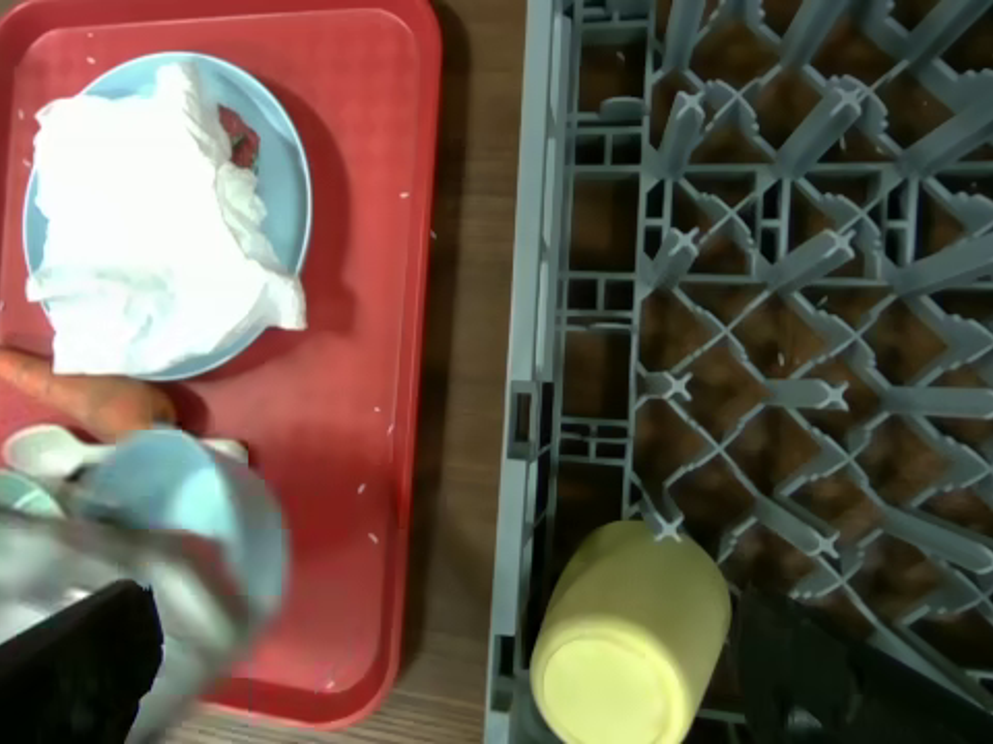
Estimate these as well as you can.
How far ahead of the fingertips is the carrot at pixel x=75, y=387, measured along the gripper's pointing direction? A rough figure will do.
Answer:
26 cm from the fingertips.
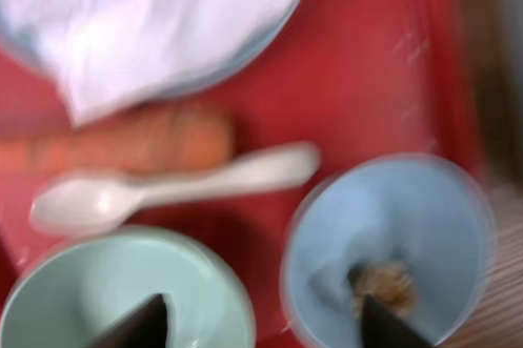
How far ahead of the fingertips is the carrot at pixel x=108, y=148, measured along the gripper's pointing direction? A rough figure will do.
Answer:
9 cm from the fingertips.
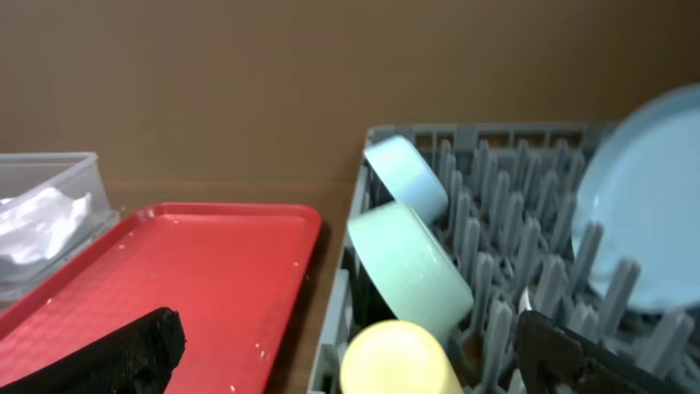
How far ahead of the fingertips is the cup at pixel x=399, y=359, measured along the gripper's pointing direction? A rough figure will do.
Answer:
6 cm from the fingertips.
